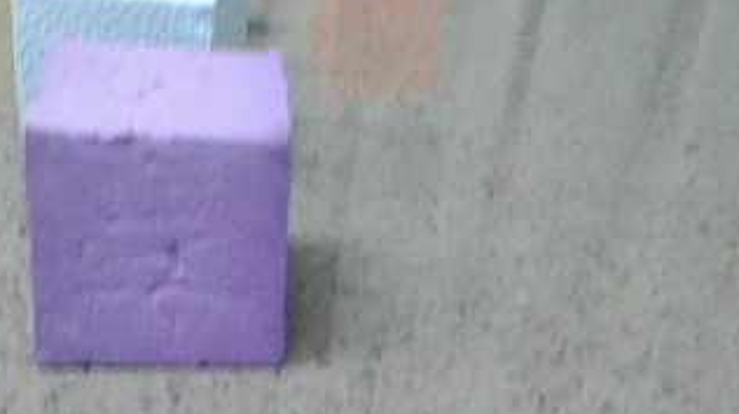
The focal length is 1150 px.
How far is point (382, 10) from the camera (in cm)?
55.0
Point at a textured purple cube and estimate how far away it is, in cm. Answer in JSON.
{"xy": [157, 146], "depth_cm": 24.8}
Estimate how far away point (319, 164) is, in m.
0.386
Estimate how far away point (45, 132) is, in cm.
24.4
